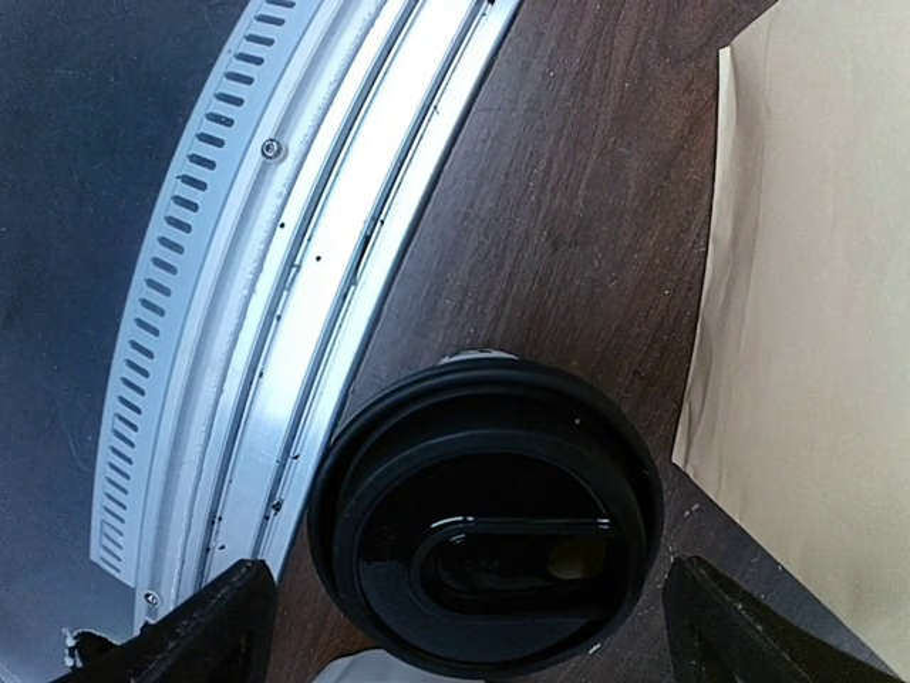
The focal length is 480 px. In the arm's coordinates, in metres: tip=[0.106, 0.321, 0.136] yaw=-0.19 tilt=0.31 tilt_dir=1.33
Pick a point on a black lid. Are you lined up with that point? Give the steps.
Black lid: pixel (485, 505)
Going straight down, the gripper lands at: (469, 584)
Offset right in the picture ~ 0.004 m
Offset up in the picture ~ 0.020 m
Picture right, in the arm's axes = (cos(yaw), sin(yaw)) = (cos(-0.19), sin(-0.19)) = (0.982, -0.189)
Picture up, in the arm's axes = (-sin(yaw), cos(yaw)) = (0.189, 0.982)
Move = offset right * picture right + offset up * picture up = 0.004 * (0.982, -0.189) + 0.020 * (0.189, 0.982) = (0.008, 0.019) m
Target = tip + move = (0.106, 0.321) + (0.008, 0.019) = (0.114, 0.340) m
Length of the move = sqrt(0.008**2 + 0.019**2) = 0.021 m
Lined up (within 0.02 m)? 0.021 >= 0.02, so no
